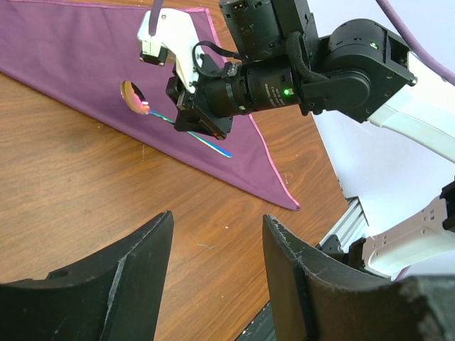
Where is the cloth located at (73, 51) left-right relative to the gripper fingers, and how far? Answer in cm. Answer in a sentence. The lateral offset of the cloth located at (73, 51) from the gripper fingertips is 20.7 centimeters to the left.
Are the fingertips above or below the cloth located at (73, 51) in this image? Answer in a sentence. In the image, the fingertips are below the cloth located at (73, 51).
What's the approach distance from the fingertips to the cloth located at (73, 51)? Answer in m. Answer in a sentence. The remaining forward travel before the fingers are even with the cloth located at (73, 51) is 0.294 meters.
